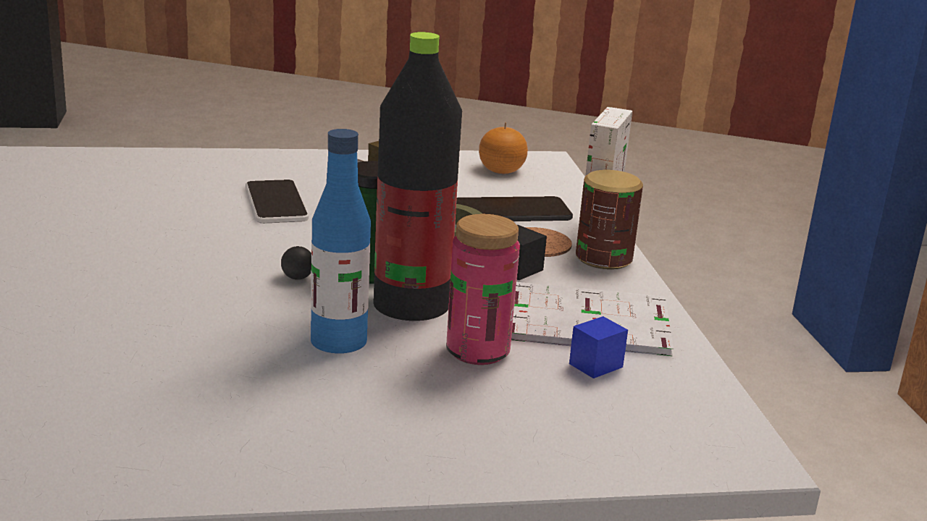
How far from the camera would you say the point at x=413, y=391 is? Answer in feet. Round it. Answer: The point at x=413, y=391 sits about 4 feet away.
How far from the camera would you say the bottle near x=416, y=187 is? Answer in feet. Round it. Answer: The bottle near x=416, y=187 sits about 4 feet away.
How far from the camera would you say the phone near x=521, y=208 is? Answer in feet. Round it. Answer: The phone near x=521, y=208 sits about 5 feet away.
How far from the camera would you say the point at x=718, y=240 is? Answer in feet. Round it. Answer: The point at x=718, y=240 sits about 11 feet away.
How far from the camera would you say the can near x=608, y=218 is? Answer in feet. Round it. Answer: The can near x=608, y=218 sits about 5 feet away.
